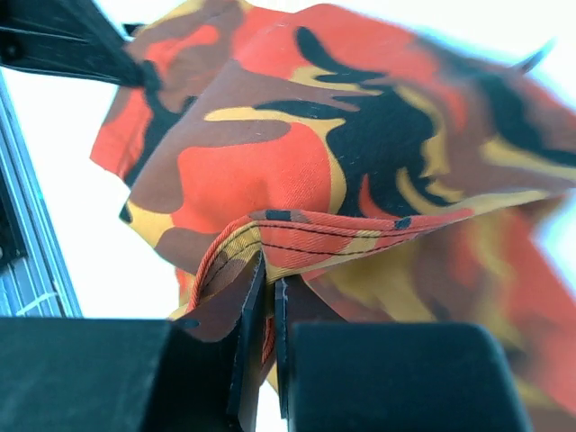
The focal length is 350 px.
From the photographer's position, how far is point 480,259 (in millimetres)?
235

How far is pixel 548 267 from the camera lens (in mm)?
229

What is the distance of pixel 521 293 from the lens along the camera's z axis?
228 mm

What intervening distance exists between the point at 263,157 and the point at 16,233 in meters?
0.460

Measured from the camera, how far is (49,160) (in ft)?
1.452

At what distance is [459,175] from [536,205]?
2.78 inches

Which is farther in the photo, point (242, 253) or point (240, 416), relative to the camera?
point (242, 253)

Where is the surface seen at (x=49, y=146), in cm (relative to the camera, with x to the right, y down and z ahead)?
(-30.4, -9.6, 44.4)

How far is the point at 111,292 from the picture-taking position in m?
0.393

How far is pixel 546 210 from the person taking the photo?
237 mm

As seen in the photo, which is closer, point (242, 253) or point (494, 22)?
point (242, 253)

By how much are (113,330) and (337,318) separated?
56mm

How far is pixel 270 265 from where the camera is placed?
0.120m

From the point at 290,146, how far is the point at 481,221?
0.157 metres

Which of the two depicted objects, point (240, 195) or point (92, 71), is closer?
point (240, 195)

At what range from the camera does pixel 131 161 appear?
24.9 centimetres

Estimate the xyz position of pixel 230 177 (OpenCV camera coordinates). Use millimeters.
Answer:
(-25, -19, 156)
